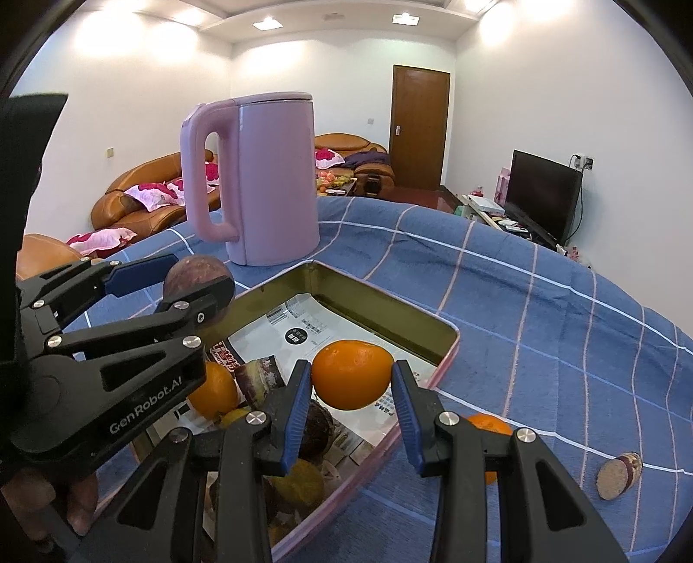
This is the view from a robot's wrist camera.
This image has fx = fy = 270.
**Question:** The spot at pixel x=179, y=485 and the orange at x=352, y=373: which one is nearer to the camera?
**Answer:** spot at pixel x=179, y=485

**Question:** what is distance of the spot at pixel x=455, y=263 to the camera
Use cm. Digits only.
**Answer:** 28.4

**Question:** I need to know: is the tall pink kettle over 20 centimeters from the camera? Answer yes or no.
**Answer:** yes

